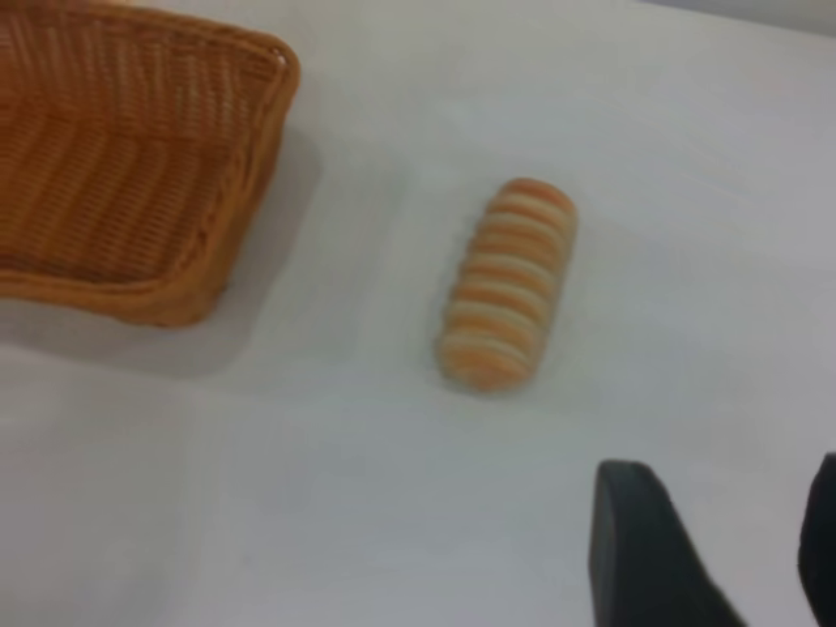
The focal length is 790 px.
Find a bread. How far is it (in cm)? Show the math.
Location: (508, 282)
Endpoints: (476, 391), (539, 181)
Size in pixels = √((539 - 476)² + (391 - 181)²) = 219 px
Actual size ≈ 14.1 cm
Depth = focal length · actual size / size in pixels = 790 · 14.1 / 219 = 50.9 cm
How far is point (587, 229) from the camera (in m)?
0.536
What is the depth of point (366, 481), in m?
0.454
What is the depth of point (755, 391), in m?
0.479
